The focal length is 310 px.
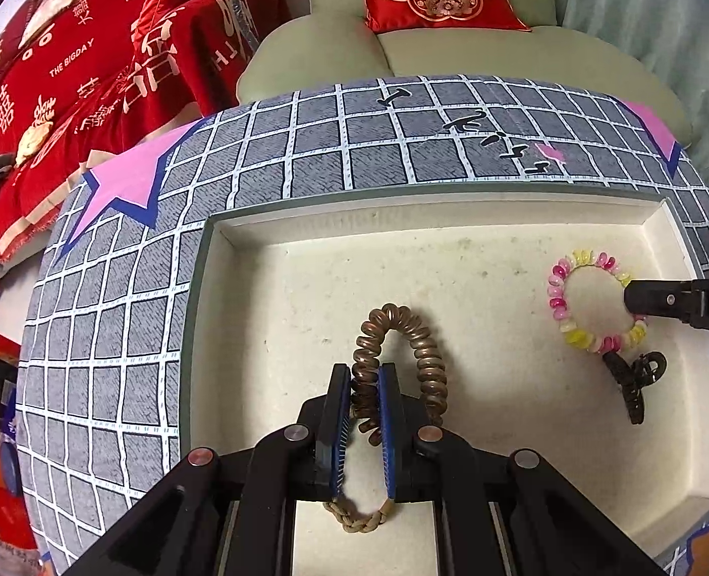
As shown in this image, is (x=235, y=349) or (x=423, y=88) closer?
(x=235, y=349)

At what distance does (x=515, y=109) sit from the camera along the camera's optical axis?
20.6 cm

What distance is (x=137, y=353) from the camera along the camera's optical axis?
157 millimetres

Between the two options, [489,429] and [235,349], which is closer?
[489,429]

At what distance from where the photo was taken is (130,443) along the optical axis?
0.133 meters

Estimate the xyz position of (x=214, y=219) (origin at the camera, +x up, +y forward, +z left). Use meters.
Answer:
(0.035, 0.146, 0.072)

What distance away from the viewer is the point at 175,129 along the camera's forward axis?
0.830 feet

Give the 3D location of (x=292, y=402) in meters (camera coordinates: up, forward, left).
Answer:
(-0.052, 0.134, 0.029)

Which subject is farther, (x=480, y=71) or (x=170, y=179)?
(x=480, y=71)

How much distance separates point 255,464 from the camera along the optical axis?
0.201ft

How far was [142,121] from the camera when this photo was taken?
0.515 m

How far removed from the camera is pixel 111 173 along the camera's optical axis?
244 mm

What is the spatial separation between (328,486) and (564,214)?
0.180 meters

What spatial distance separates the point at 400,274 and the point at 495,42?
2.161 feet

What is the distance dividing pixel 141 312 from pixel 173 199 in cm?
9.1

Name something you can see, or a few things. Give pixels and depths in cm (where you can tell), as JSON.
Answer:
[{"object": "brown spiral hair tie", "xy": [403, 366]}, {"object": "cream tray", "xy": [464, 220], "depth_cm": 15.7}]

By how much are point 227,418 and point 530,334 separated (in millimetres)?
152

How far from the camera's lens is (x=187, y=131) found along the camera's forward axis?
0.807 ft
